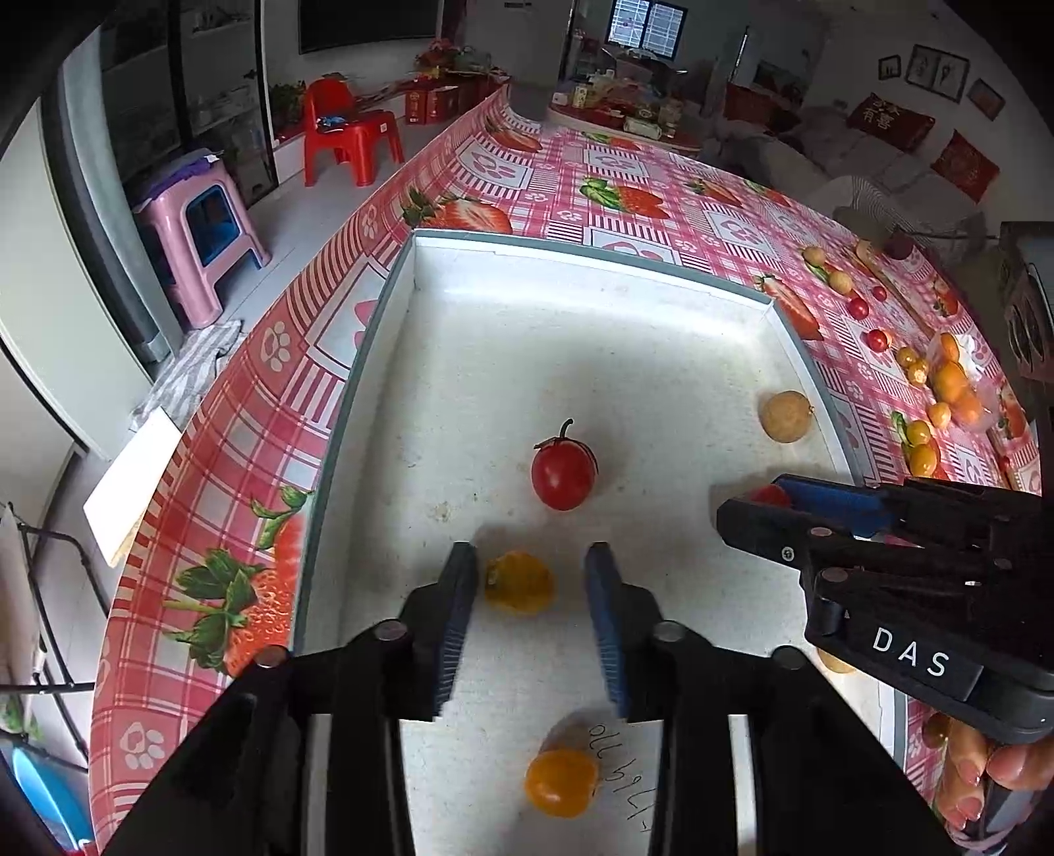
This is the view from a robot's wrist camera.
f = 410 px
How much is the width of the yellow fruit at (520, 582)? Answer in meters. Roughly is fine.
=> The yellow fruit at (520, 582): about 0.02 meters.
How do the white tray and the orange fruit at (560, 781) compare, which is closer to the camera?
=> That's the orange fruit.
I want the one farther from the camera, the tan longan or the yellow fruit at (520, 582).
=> the tan longan
